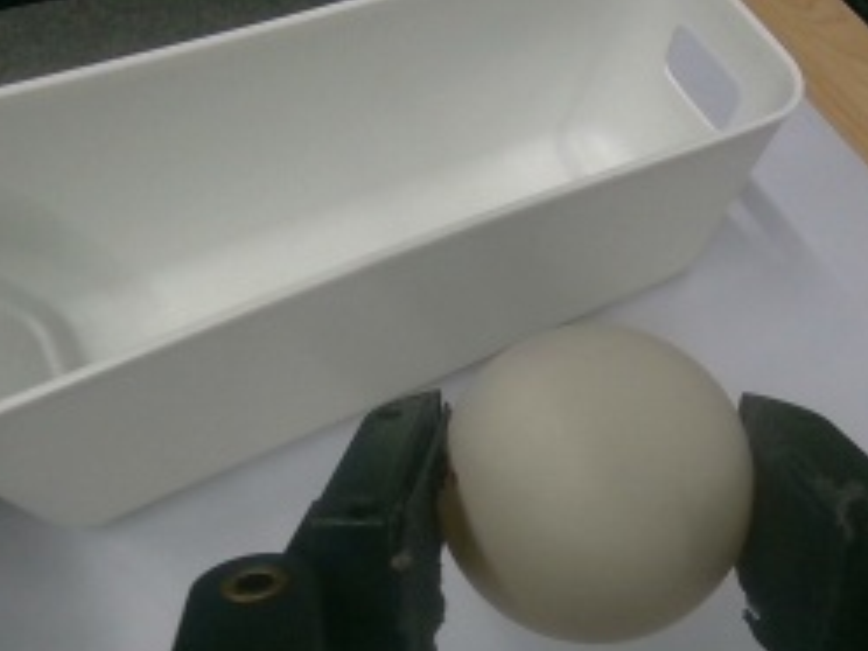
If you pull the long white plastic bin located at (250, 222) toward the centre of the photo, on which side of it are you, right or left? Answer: Right.
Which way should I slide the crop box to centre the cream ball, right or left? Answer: Right.
